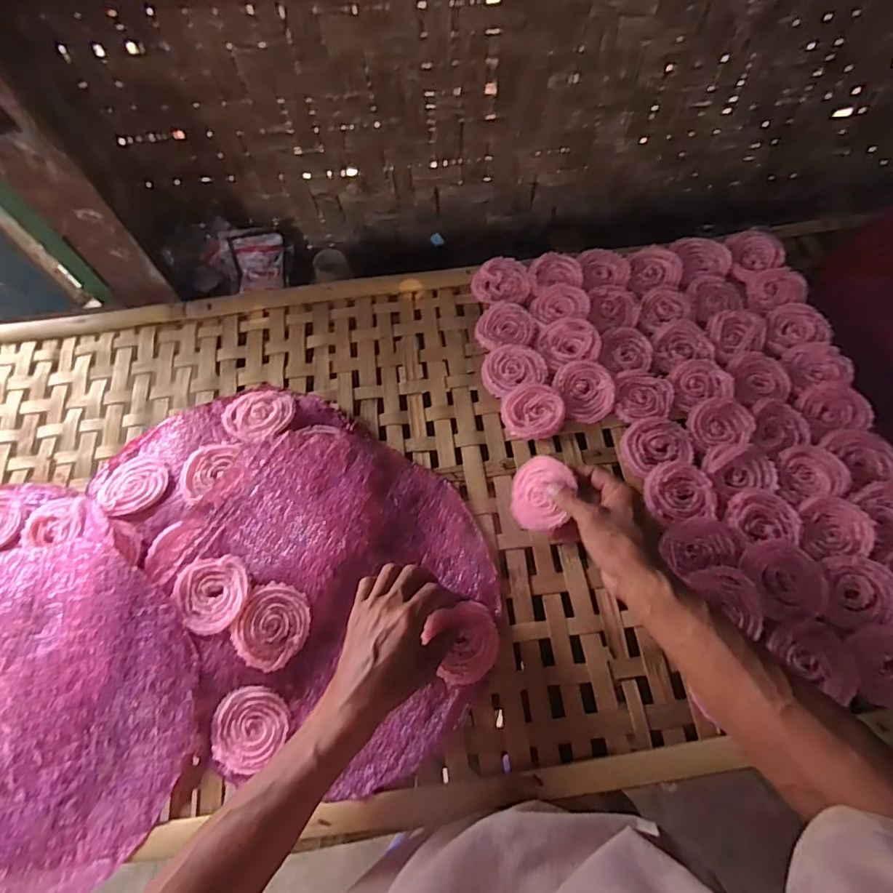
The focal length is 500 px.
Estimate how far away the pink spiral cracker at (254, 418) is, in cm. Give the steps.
Edges: (223, 429), (295, 400)
Actual size ~ 9.4 cm
Apparent size = sqrt((295 - 223)**2 + (429 - 400)**2) = 78 px
Depth = focal length * actual size / apparent size = 500 * 9.4 / 78 = 60.3 cm
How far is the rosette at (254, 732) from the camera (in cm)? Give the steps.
Edges: (247, 686), (246, 778)
Actual size ~ 8.8 cm
Apparent size = sqrt((247 - 246)**2 + (778 - 686)**2) = 92 px
Depth = focal length * actual size / apparent size = 500 * 8.8 / 92 = 47.8 cm
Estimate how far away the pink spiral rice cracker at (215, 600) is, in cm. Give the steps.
Edges: (211, 558), (211, 635)
Actual size ~ 7.8 cm
Apparent size = 635 - 558 = 77 px
Depth = focal length * actual size / apparent size = 500 * 7.8 / 77 = 50.6 cm
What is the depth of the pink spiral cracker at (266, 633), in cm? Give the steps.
Edges: (293, 587), (247, 666)
Actual size ~ 9.1 cm
Apparent size = sqrt((293 - 247)**2 + (666 - 587)**2) = 91 px
Depth = focal length * actual size / apparent size = 500 * 9.1 / 91 = 50.0 cm
